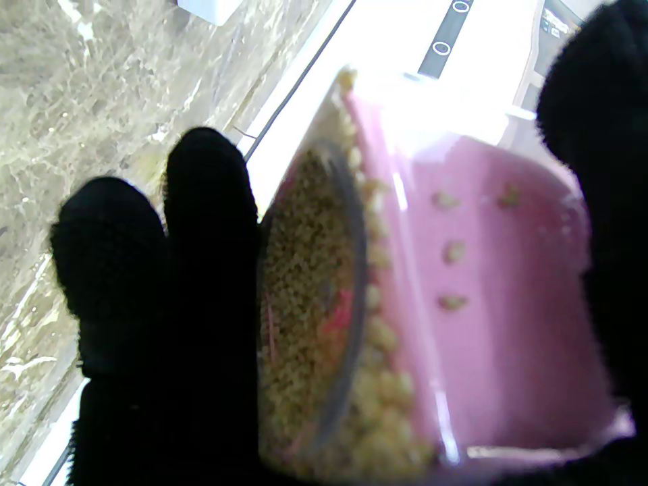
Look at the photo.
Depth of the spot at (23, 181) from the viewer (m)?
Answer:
0.193m
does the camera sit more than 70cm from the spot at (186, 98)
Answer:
no
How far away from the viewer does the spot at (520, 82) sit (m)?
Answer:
0.622m
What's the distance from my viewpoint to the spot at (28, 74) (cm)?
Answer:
16.4cm
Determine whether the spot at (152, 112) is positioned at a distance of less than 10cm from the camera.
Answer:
no
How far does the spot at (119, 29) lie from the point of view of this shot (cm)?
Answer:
20.4cm
